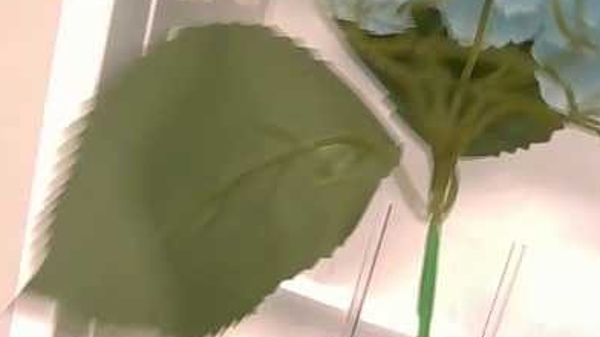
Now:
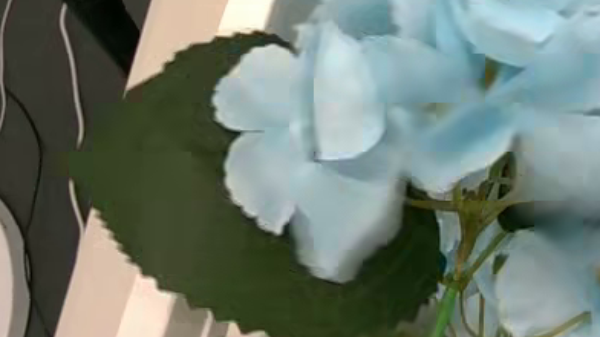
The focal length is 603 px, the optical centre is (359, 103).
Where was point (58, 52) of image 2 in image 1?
out of view
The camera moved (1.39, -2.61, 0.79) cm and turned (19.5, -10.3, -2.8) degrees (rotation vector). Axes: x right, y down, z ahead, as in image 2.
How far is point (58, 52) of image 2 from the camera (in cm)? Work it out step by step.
In image 1: out of view, so can't triangulate
Depth ≈ 140.4 cm
